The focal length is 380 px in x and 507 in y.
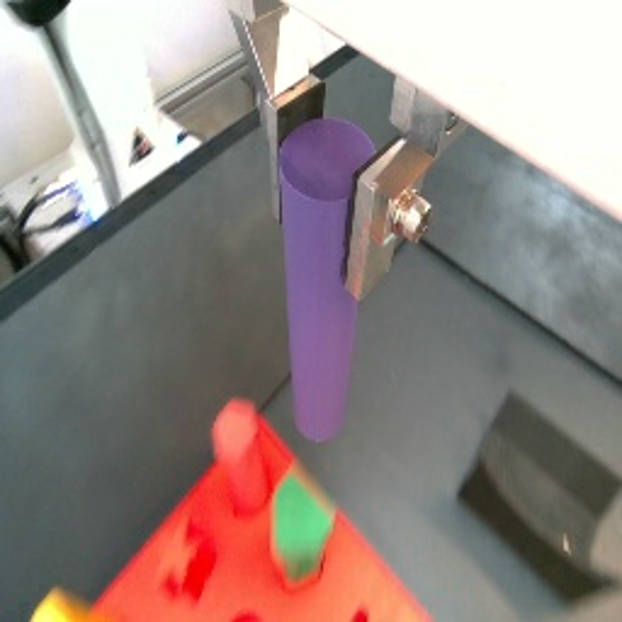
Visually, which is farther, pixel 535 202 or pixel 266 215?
pixel 535 202

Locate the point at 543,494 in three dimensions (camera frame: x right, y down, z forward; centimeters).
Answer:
(25.3, 14.3, 39.8)

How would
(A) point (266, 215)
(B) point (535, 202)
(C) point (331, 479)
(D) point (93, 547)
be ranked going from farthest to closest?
(B) point (535, 202), (A) point (266, 215), (C) point (331, 479), (D) point (93, 547)

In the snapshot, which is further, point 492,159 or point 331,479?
point 492,159

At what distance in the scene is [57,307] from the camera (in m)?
0.339

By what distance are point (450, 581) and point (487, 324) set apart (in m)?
0.258

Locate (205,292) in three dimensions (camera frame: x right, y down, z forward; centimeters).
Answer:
(-10.7, -1.7, 41.3)

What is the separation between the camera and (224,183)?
425mm

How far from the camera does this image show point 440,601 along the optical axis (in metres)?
0.359

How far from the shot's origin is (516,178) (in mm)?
518

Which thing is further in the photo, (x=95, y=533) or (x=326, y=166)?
(x=95, y=533)

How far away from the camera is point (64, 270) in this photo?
0.373 meters

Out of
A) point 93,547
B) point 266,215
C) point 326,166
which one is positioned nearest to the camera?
point 326,166

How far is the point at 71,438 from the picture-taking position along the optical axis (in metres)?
0.344

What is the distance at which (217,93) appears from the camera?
91.0 cm

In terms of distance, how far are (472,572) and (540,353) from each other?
23.9 centimetres

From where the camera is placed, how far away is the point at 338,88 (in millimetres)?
529

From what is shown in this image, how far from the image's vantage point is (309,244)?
140mm

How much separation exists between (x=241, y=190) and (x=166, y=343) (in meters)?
0.154

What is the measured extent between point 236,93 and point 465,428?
891mm

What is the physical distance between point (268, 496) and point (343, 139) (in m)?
0.285

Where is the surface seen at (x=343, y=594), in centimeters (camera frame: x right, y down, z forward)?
(3.4, 17.7, 31.9)

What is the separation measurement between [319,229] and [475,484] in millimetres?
324
